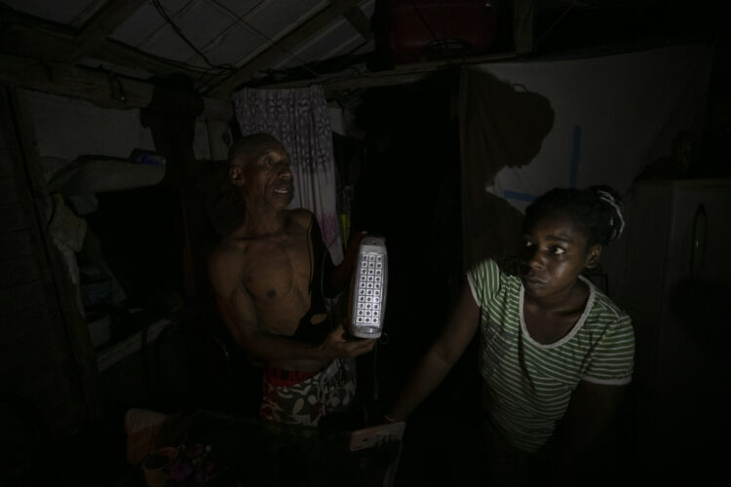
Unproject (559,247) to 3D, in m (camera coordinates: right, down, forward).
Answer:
(0.72, 0.02, 1.19)

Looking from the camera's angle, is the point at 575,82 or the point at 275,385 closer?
the point at 275,385

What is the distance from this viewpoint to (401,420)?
150 centimetres

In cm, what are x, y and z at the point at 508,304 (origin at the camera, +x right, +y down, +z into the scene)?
(60, 25, 135)

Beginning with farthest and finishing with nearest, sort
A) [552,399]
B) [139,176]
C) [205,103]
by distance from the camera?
[205,103]
[139,176]
[552,399]

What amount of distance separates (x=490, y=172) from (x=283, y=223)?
1.67 m

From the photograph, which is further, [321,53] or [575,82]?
[321,53]

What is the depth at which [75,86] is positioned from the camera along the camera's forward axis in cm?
184

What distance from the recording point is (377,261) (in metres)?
1.37

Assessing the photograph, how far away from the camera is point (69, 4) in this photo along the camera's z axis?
151 centimetres

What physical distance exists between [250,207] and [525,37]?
234 cm

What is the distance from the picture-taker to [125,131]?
2.26m

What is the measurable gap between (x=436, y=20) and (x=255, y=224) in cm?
211

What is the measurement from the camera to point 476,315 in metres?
1.45

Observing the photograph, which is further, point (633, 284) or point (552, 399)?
point (633, 284)

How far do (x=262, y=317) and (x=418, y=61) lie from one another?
2.33 metres

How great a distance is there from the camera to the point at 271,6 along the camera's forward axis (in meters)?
2.14

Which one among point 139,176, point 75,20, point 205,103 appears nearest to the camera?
point 75,20

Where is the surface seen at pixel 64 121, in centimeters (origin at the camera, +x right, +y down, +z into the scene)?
(-176, -72, 189)

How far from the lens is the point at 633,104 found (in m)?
2.30

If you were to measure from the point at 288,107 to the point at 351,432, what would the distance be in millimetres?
2649

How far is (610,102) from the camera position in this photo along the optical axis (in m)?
2.32

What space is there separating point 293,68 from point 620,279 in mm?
3365
